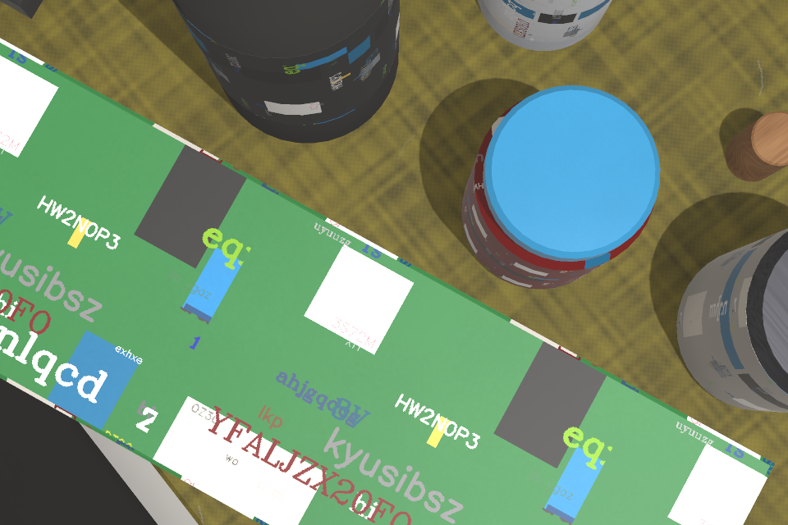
### how far away is the cylinder seen at (759, 148) from the camera in this shot
A: 536 mm B: 1057 mm
A

### hey which is further back, the jar seen at (560, 187) or the point at (606, 88)
A: the jar seen at (560, 187) B: the point at (606, 88)
B

### Is the point at (707, 273) or is the point at (539, 101) the farther one from the camera?
A: the point at (539, 101) B: the point at (707, 273)
B

### I want to know how far the jar seen at (560, 187) is from the cylinder seen at (759, 148).
A: 115 mm B: 76 mm
A

### What is the distance between the camera and the point at (508, 183)?
A: 2197 mm B: 462 mm C: 1007 mm D: 4793 mm
B

### How far from the camera would you say the point at (650, 145) is?
A: 463 mm B: 689 mm C: 311 mm
A

### How far does the point at (511, 266) lie from the point of view of this shot?
A: 278 mm B: 1735 mm C: 512 mm D: 943 mm
C

### What is the depth value of the point at (355, 82)?
A: 274 mm B: 151 mm C: 903 mm D: 497 mm
D

